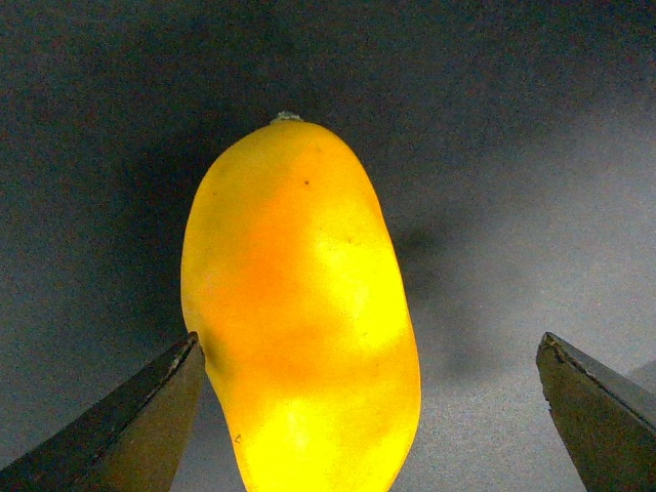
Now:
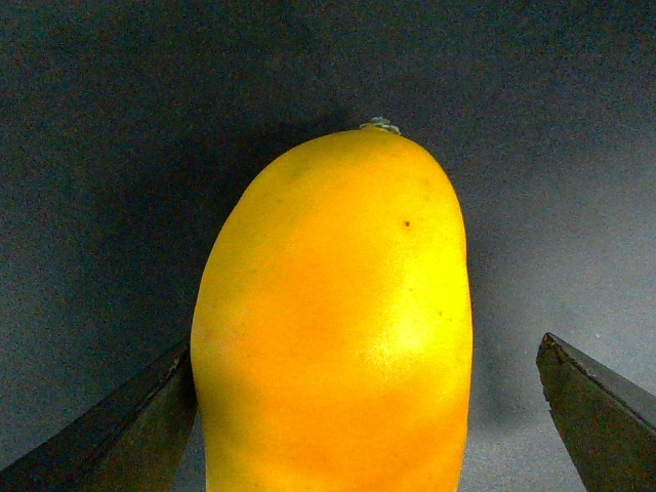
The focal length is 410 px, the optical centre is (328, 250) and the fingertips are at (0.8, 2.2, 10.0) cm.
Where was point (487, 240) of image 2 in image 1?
[446, 216]
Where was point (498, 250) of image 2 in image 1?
[457, 225]
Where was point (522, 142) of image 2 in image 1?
[473, 130]
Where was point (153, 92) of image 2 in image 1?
[165, 97]
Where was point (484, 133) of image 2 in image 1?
[440, 123]
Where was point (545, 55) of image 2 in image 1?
[491, 53]
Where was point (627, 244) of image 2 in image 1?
[568, 215]
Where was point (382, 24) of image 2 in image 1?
[351, 33]
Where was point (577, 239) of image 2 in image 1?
[524, 211]
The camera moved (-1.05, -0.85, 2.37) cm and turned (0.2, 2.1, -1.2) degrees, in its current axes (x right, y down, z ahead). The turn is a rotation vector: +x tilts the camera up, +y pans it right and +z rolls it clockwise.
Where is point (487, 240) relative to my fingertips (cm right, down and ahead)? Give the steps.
Same point in image 1: (446, 216)
Lens distortion: small
Without the rotation = (446, 216) rotated by (-0.2, -2.1, 1.2) degrees = (431, 220)
Parallax in x = 431 − 487 = -56 px
Pixels from centre = 431 − 328 = 103 px
Depth = (focal length × move right − pixels from centre × move ahead) / parallax = (410 × (-1.05) − 103 × 2.37) / (-56) = (-430.5 − 244.11) / (-56) = -674.61 / (-56) = 12.0 cm
Right of the camera = (x − centre x) × depth / focal length = (487 − 328) × 12.0 / 410 = 4.7 cm
Down from the camera = (y − centre y) × depth / focal length = (240 − 250) × 12.0 / 410 = -0.3 cm
Offset = (right, down, depth) − fingertips = (4.7, -0.3, 12.0) − (0.8, 2.2, 10.0) = (3.9, -2.5, 2.0) cm
Between the fingers? no
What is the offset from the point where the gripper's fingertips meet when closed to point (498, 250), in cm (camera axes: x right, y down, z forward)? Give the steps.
Same point in image 1: (457, 225)
Lens distortion: small
Without the rotation = (457, 225) rotated by (-0.2, -2.1, 1.2) degrees = (441, 229)
Parallax in x = 441 − 498 = -57 px
Pixels from centre = 441 − 328 = 113 px
Depth = (focal length × move right − pixels from centre × move ahead) / parallax = (410 × (-1.05) − 113 × 2.37) / (-57) = (-430.5 − 267.81) / (-57) = -698.31 / (-57) = 12.3 cm
Right of the camera = (x − centre x) × depth / focal length = (498 − 328) × 12.3 / 410 = 5.1 cm
Down from the camera = (y − centre y) × depth / focal length = (250 − 250) × 12.3 / 410 = 0.0 cm
Offset = (right, down, depth) − fingertips = (5.1, 0.0, 12.3) − (0.8, 2.2, 10.0) = (4.3, -2.2, 2.3) cm
Between the fingers? no
